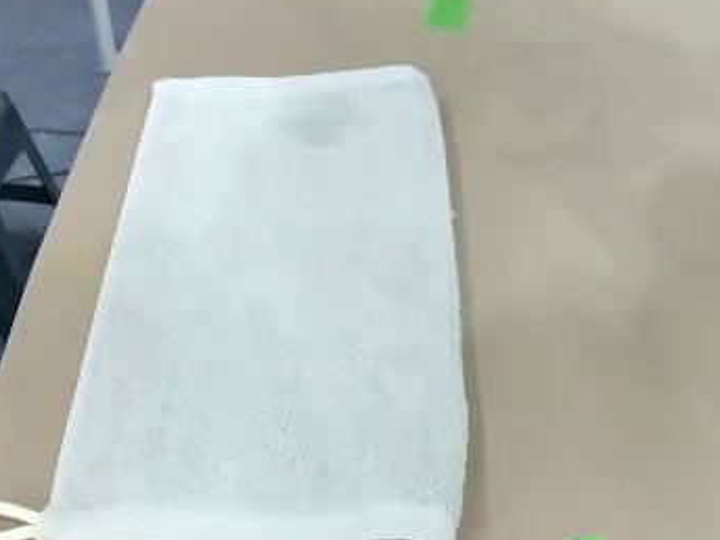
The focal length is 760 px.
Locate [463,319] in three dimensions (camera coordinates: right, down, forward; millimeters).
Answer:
(57, 27, 416)

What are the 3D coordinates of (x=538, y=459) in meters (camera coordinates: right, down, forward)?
(0.089, 0.093, 0.362)

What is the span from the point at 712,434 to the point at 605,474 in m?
0.072

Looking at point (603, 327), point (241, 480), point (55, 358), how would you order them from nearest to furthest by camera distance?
point (241, 480)
point (55, 358)
point (603, 327)

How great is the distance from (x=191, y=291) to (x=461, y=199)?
178 millimetres

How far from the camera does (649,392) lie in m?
0.391

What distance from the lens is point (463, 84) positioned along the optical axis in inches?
22.03

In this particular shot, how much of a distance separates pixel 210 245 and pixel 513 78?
0.278 meters

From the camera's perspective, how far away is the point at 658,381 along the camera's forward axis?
396 millimetres

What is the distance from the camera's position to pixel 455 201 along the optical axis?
47.7cm

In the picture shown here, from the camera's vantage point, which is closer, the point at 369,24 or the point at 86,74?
the point at 369,24

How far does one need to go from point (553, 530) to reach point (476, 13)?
45.5 cm

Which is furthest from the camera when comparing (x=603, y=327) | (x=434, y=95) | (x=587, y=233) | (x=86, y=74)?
(x=86, y=74)

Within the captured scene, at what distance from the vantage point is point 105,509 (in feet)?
1.084

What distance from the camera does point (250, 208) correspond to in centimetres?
46.1

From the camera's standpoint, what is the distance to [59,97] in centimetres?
196.8

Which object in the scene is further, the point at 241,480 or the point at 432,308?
the point at 432,308

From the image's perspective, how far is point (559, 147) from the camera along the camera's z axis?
20.47 inches

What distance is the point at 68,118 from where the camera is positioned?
1.906 m

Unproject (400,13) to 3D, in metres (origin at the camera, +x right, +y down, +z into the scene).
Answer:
(0.035, -0.219, 0.625)

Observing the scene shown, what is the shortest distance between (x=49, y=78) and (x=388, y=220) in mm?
1885

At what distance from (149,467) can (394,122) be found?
294 millimetres

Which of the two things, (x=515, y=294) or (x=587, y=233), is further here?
(x=587, y=233)
